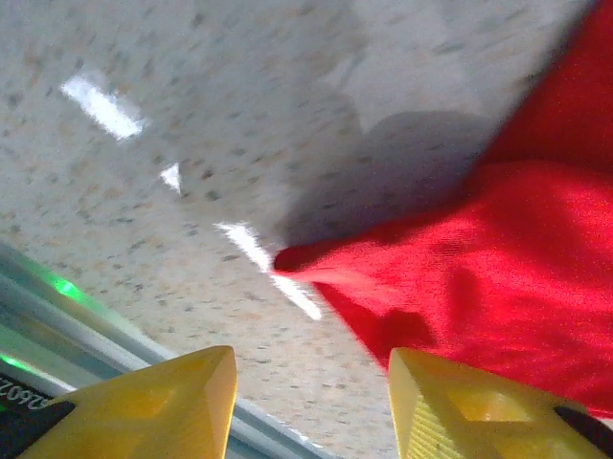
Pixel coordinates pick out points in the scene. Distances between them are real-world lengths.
direct distance pixel x=152, y=334–pixel x=287, y=185: 8 cm
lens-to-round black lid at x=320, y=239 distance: Can't see any round black lid
metal frame rail visible: 1
dist pixel x=298, y=251 to pixel x=246, y=373: 7 cm
